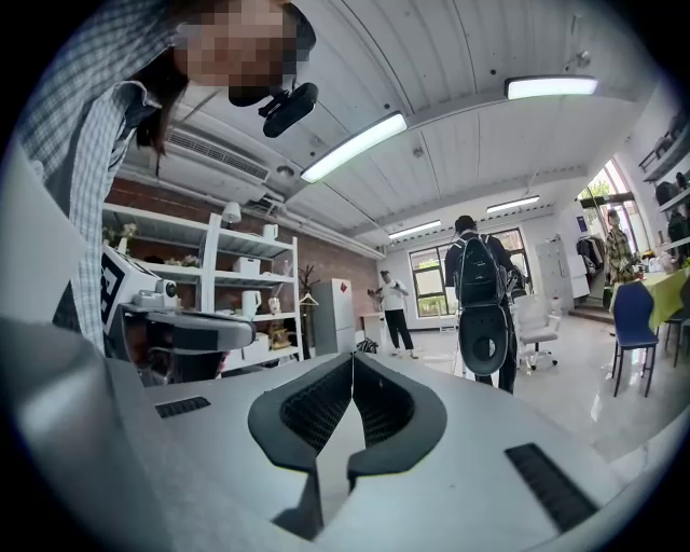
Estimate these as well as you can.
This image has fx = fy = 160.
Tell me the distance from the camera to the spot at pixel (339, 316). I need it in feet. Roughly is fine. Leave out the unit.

9

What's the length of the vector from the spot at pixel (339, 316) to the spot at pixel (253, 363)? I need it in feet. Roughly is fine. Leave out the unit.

5

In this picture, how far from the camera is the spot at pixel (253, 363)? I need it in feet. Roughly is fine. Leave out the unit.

4

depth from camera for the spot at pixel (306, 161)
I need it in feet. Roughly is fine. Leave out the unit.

6

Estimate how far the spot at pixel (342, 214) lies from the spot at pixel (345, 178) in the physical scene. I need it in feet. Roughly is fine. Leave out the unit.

3

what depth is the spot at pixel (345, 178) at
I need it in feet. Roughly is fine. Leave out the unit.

7

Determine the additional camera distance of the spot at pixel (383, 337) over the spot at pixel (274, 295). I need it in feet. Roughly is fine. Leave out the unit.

5

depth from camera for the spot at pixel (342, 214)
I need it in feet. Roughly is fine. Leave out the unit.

11

